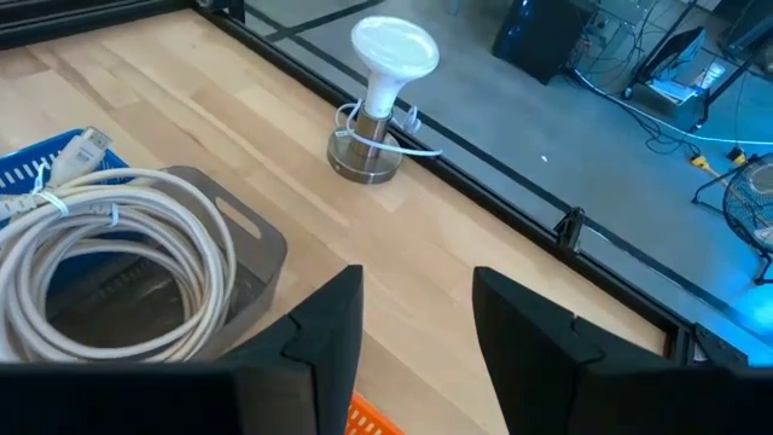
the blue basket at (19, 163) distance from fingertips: 0.398 m
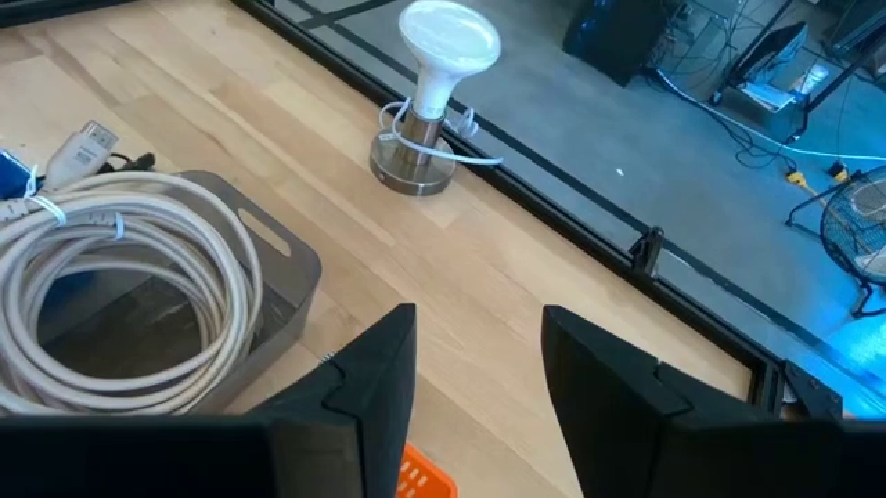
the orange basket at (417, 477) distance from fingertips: 0.209 m
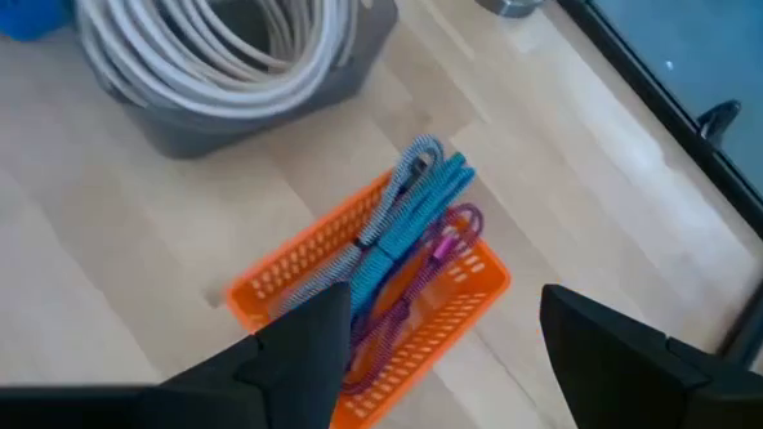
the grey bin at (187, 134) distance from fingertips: 0.257 m
